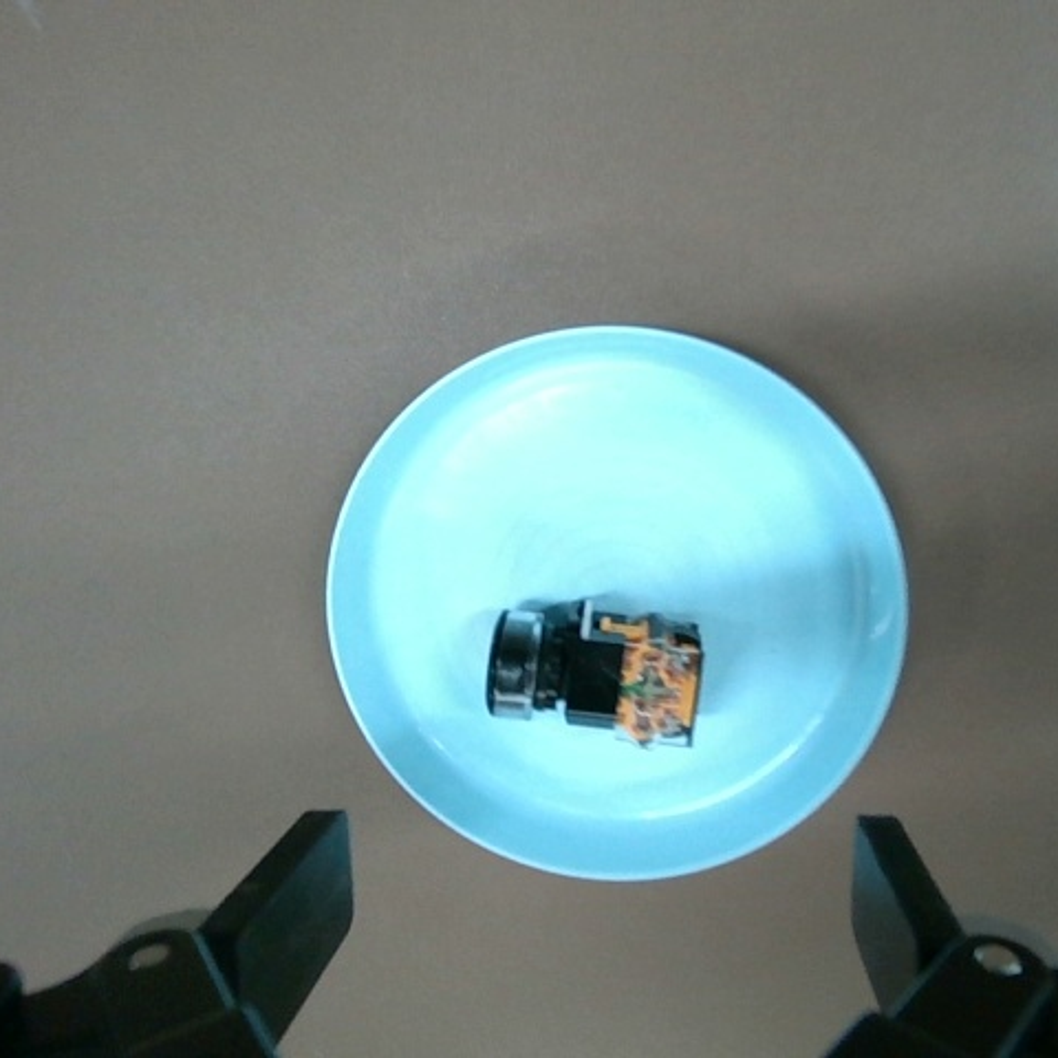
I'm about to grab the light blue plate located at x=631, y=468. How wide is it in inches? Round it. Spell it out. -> seven inches
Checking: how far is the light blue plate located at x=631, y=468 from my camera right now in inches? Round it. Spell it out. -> eleven inches
